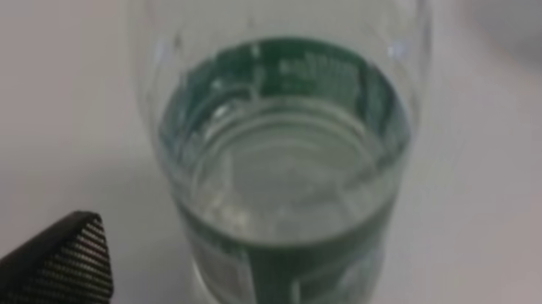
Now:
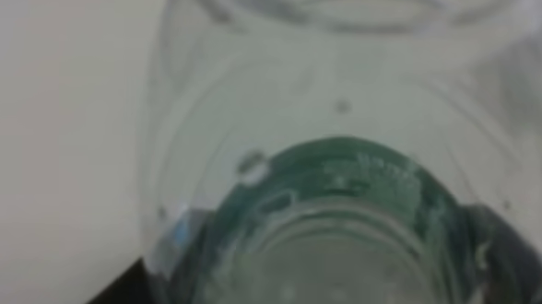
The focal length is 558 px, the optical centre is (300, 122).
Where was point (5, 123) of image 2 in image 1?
[59, 56]
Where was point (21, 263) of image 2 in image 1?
[79, 159]
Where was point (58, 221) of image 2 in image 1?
[107, 131]
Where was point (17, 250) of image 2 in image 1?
[75, 150]
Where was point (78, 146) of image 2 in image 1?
[121, 76]
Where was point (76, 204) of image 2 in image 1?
[122, 119]
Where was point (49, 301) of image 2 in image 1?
[103, 187]
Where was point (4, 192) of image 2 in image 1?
[62, 108]
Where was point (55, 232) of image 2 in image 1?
[105, 139]
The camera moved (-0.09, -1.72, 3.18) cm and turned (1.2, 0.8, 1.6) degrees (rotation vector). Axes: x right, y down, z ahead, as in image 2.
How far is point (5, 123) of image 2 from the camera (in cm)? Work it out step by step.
In image 1: (59, 56)
Lens distortion: small
Corrected for the turn = (59, 56) rotated by (-1.2, -0.8, -1.6) degrees = (49, 74)
Disparity in y = 74 - 123 = -49 px
Pixels from centre = 74 - 122 = -48 px
Depth = (focal length * move down - pixels from centre * move ahead) / disparity = (558 * (-1.72) - (-48) * 3.18) / (-49) = (-959.76 - (-152.64)) / (-49) = -807.12 / (-49) = 16.5 cm
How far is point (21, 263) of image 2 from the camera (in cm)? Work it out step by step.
In image 1: (79, 159)
Lens distortion: small
Corrected for the turn = (79, 159) rotated by (-1.2, -0.8, -1.6) degrees = (71, 177)
Disparity in y = 177 - 263 = -86 px
Pixels from centre = 177 - 122 = 55 px
Depth = (focal length * move down - pixels from centre * move ahead) / disparity = (558 * (-1.72) - 55 * 3.18) / (-86) = (-959.76 - 174.9) / (-86) = -1134.66 / (-86) = 13.2 cm
